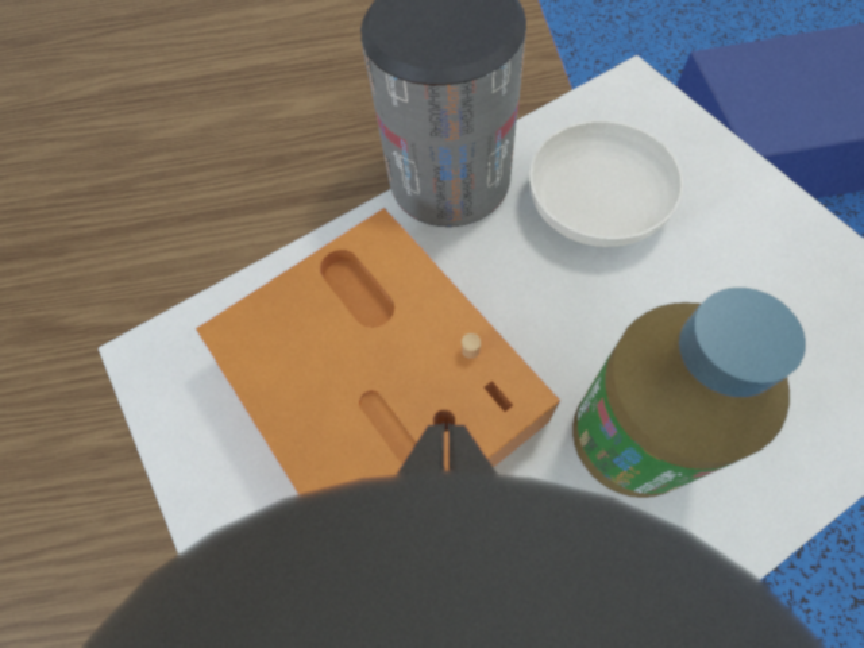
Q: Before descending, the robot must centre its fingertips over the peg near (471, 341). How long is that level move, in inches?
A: 2.5in
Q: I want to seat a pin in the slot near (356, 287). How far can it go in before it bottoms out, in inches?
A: 0.4in
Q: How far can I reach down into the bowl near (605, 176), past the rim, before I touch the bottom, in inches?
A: 0.7in
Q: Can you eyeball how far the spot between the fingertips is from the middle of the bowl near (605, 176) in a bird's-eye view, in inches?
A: 7.6in
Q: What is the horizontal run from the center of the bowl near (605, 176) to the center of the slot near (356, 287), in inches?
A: 6.0in
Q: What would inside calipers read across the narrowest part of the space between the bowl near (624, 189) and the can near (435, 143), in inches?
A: 0.4in
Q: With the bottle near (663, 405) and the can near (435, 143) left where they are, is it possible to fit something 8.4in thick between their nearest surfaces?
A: nope
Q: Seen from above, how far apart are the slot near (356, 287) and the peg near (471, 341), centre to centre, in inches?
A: 2.6in
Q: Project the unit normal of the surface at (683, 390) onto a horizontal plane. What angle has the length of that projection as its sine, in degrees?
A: 56 deg
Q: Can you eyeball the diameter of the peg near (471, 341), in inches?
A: 0.3in
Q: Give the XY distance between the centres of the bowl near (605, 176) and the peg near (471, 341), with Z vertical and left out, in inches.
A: 5.2in
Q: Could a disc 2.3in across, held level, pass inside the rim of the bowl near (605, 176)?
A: yep
